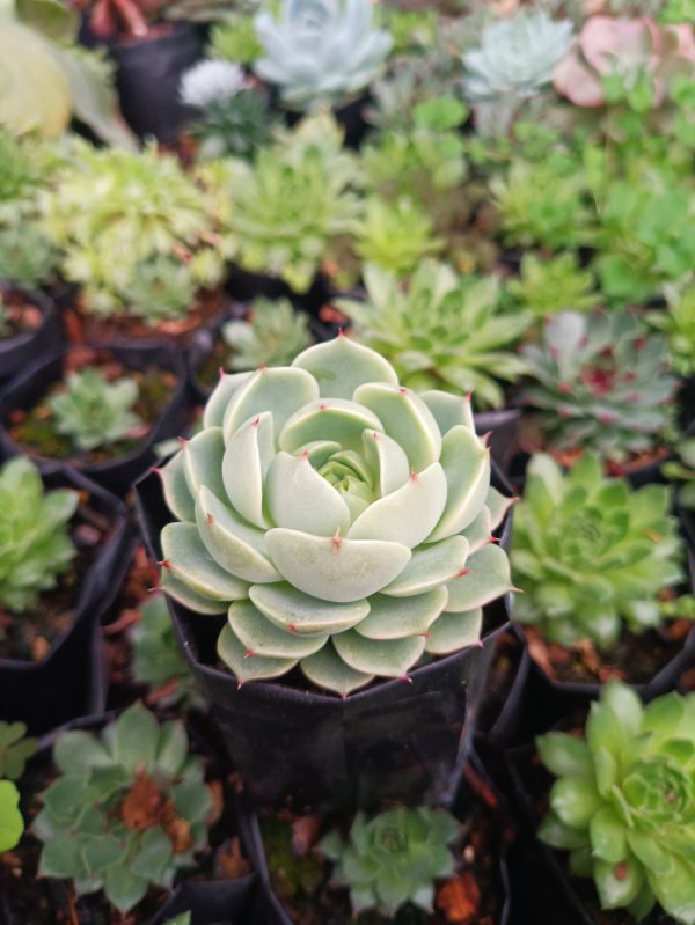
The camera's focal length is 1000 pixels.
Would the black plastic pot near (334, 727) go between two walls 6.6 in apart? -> yes
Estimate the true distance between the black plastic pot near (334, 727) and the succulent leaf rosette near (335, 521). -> 2.2 in
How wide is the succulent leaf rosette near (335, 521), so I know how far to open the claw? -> 3.1 in
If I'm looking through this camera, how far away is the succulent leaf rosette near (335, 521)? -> 9.0 in
